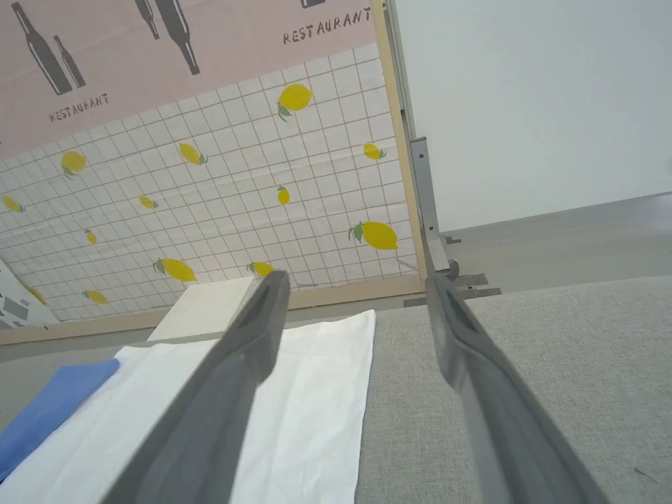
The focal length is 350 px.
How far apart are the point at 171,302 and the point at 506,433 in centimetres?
113.0

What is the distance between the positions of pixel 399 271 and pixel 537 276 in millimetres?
337

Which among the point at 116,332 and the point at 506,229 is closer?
the point at 506,229

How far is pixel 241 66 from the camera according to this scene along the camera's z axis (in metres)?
0.67

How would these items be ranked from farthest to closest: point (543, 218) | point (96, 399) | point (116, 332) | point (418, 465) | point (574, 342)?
point (116, 332) → point (543, 218) → point (96, 399) → point (574, 342) → point (418, 465)

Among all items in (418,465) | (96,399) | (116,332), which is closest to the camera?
(418,465)

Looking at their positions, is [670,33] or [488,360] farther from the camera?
[670,33]

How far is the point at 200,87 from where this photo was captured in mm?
702

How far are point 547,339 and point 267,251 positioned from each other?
0.71m

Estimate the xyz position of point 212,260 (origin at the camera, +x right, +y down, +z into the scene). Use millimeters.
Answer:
(-333, 24, 941)

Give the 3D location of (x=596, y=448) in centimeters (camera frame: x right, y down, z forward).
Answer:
(16.6, 12.5, 21.0)

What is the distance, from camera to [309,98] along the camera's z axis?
2.240 feet

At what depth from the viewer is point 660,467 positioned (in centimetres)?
19.1

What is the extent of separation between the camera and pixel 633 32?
2.244ft

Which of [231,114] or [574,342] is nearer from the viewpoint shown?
[574,342]

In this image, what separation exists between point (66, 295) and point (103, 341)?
0.619ft

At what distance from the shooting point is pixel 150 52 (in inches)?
26.67

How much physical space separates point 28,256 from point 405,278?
3.660 ft

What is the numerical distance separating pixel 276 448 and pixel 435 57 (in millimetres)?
818

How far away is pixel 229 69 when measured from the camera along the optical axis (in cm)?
67.7

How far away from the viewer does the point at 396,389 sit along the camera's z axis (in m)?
0.29

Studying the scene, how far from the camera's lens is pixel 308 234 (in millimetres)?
854

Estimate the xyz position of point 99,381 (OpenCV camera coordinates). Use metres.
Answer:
(-0.274, 0.150, 0.399)
